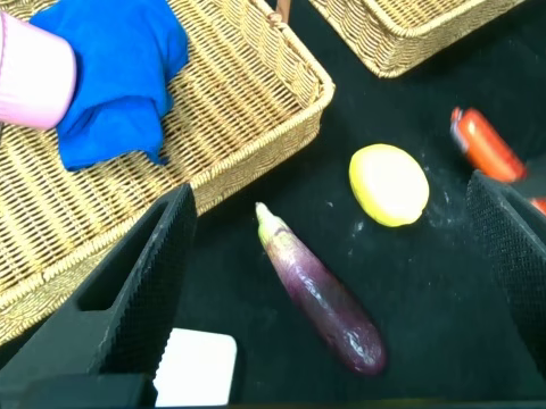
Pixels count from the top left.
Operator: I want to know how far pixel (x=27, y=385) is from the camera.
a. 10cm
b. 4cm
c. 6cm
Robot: c
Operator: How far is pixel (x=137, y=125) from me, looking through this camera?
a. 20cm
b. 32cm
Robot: b
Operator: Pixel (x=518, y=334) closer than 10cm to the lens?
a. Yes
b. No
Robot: b
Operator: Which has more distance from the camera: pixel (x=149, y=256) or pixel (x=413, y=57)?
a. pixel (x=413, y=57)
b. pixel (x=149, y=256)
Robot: a
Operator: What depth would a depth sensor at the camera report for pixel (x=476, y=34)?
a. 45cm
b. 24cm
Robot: a
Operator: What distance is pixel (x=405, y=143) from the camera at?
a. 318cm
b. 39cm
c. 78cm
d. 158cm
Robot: b
